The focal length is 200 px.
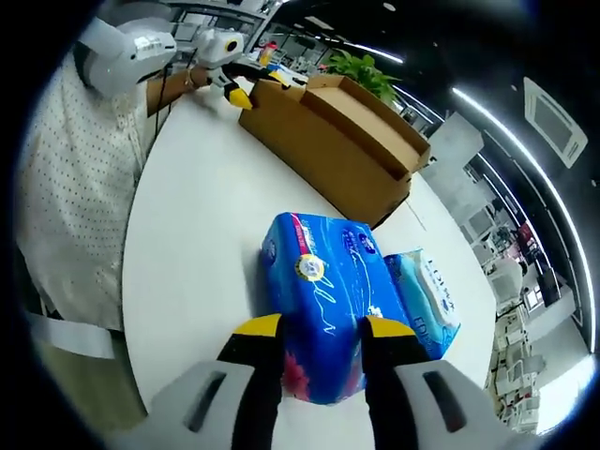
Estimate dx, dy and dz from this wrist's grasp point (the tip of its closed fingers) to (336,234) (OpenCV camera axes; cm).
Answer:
(0.4, -5.1, 2.2)

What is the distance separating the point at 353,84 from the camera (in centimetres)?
41.8

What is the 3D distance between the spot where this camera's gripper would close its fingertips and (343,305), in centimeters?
1.8

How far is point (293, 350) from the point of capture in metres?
0.098

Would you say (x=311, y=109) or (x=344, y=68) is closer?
(x=311, y=109)

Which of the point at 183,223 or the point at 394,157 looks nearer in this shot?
the point at 183,223

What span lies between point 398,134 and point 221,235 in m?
0.467

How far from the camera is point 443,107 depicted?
11.883ft

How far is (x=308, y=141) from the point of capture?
267 millimetres

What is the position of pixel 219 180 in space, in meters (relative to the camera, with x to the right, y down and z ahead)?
(-0.109, -0.055, 0.202)

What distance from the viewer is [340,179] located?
0.894 ft

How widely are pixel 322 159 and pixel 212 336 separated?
0.251m

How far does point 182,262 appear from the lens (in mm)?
128

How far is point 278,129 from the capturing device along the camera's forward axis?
27.8 cm

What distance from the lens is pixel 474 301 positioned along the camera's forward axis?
43.4 centimetres

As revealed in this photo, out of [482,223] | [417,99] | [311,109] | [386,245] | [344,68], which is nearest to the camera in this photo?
[386,245]

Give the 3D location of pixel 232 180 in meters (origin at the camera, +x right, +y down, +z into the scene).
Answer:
(-0.097, -0.057, 0.213)

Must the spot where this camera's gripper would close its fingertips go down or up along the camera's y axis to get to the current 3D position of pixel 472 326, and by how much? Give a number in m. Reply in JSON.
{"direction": "down", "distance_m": 0.195}

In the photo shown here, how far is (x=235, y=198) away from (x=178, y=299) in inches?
4.84

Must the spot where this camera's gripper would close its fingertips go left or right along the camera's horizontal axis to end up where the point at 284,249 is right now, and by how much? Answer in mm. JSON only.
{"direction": "left", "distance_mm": 32}

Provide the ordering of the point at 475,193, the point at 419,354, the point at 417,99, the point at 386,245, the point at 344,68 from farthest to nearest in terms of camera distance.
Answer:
the point at 417,99 > the point at 475,193 > the point at 344,68 > the point at 386,245 > the point at 419,354

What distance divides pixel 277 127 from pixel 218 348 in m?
0.295

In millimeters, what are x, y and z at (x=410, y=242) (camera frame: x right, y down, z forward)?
(193, 28, 372)

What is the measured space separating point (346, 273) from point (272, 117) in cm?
26.5

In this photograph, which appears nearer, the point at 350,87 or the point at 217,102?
the point at 217,102

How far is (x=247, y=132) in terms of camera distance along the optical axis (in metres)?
0.296

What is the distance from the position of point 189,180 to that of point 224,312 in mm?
142
